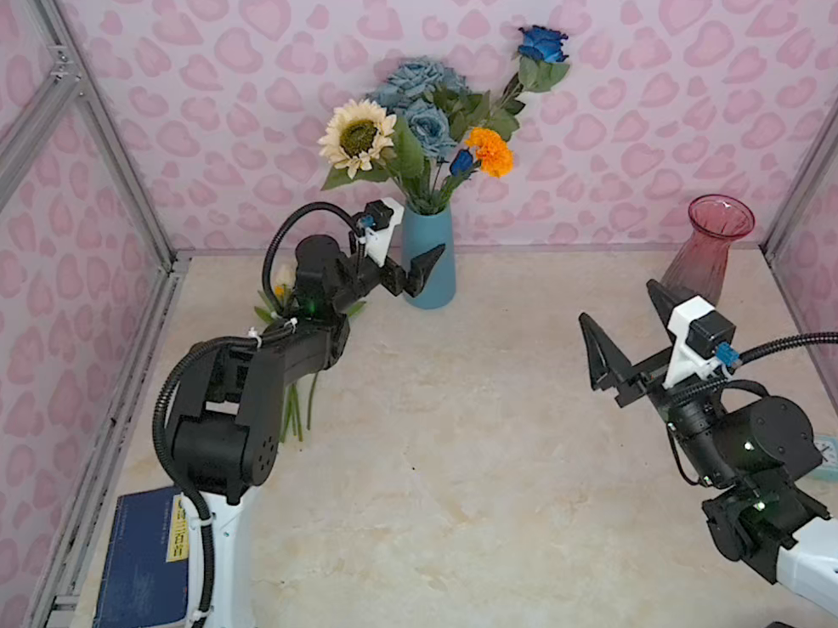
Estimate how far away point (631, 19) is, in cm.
93.2
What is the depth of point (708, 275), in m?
1.035
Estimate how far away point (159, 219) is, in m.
1.191
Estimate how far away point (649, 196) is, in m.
1.167
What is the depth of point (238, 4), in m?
0.904
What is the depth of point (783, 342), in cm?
52.9
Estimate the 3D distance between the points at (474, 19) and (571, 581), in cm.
79.9
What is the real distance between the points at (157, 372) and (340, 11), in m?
0.643
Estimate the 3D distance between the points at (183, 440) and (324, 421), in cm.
41.0
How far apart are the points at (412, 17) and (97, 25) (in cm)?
45.4
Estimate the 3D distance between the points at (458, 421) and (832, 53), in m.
0.804
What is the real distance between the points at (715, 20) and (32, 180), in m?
1.007
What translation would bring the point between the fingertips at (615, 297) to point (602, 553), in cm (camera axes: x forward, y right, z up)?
19.5, 3.6, -34.9
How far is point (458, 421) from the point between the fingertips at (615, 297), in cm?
40.5
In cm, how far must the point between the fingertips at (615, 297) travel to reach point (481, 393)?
40.8
